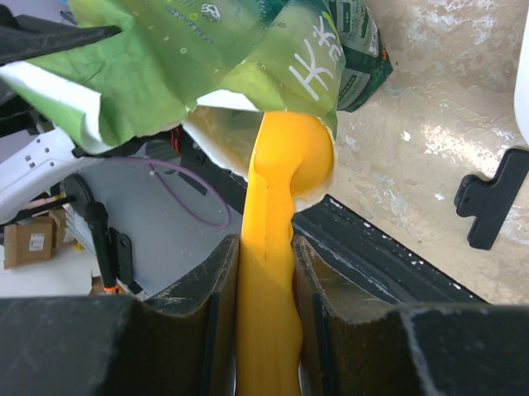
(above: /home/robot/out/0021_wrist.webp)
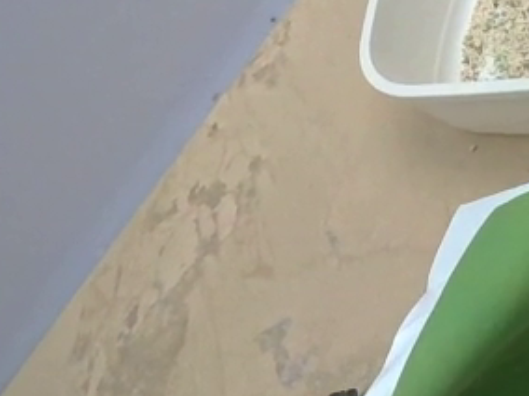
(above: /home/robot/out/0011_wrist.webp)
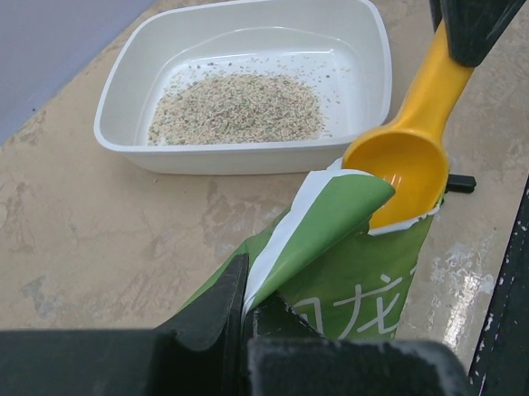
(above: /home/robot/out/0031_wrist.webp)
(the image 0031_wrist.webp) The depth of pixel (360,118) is 465 mm.
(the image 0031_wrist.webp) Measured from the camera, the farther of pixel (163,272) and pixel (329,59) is pixel (329,59).
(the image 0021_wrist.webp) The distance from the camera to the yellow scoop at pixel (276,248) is 125 mm.
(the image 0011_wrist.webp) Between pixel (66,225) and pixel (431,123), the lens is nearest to pixel (431,123).
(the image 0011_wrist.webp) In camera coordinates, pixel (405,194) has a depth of 506 mm.
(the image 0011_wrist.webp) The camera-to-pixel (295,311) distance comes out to 522 mm.
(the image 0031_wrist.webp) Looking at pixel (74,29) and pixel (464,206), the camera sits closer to pixel (464,206).
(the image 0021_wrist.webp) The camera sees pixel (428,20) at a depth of 281 mm.
